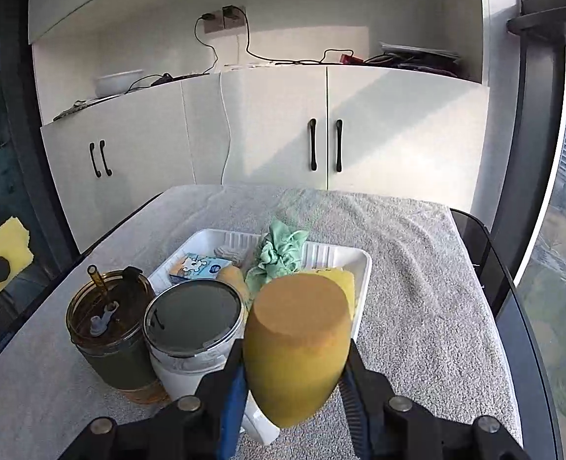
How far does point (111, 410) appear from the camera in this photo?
0.228 metres

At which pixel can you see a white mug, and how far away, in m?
(193, 338), 0.172 m

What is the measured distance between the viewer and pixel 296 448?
200mm

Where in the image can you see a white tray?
(363, 274)

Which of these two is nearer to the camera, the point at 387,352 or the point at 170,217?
the point at 387,352

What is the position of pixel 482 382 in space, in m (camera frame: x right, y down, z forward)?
(0.205, 0.149, 0.229)

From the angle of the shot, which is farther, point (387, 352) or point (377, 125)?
point (377, 125)

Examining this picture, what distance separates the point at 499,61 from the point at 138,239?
34.07 inches

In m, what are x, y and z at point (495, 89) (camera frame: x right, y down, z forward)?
(0.474, -0.344, 0.511)

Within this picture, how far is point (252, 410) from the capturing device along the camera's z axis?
0.542 feet

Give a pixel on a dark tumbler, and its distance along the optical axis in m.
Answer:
(110, 323), 0.205 m

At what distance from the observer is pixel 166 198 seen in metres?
0.700

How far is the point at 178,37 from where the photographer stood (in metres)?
1.008

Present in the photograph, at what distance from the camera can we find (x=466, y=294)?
1.129 feet

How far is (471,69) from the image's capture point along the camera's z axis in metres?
0.567

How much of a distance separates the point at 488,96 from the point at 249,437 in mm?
767

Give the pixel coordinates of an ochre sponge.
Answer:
[297,343]

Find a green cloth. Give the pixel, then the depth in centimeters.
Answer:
(280, 249), 32.4 centimeters

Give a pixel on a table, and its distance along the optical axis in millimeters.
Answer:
[415, 323], 312 millimeters

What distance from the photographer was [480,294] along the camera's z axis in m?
0.344

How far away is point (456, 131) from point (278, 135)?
1.397 ft

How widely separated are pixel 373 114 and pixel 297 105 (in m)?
0.176
